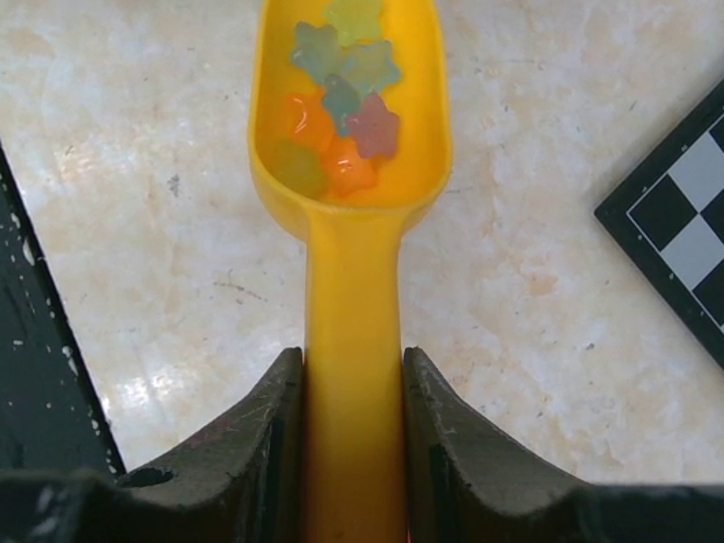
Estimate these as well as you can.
Operator: which of the point at (464,333) and the point at (357,339) does the camera see from farther away
Robot: The point at (464,333).
Operator: which of the point at (18,367) and the point at (338,380) does the camera see from farther away
Robot: The point at (18,367).
Operator: The point at (598,160) is how far from the camera?
Robot: Approximately 37.0 centimeters.
Operator: How far off is the point at (598,82) from whoever took this picture?
Robot: Approximately 36.2 centimeters.
Operator: Tell me how far it is between the point at (357,339) and the point at (598,82).
Robot: Approximately 30.2 centimeters.
Operator: Camera-to-point at (470,156) range?
Robot: Approximately 35.6 centimeters.
